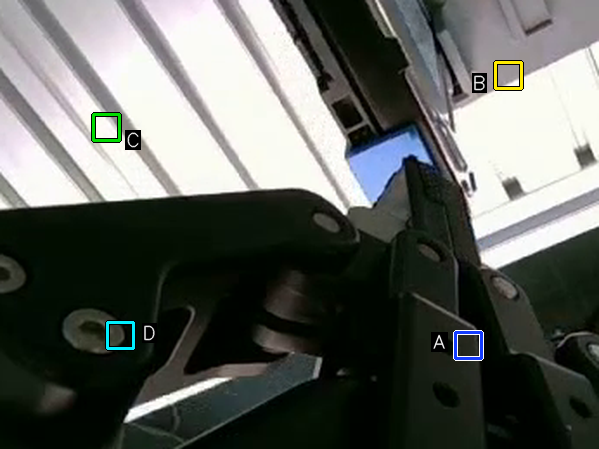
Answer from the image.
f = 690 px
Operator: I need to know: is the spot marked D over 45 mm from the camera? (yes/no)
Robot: yes
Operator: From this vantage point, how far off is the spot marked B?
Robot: around 314 mm
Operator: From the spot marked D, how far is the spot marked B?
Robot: around 276 mm
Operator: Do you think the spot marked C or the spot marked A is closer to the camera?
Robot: the spot marked A
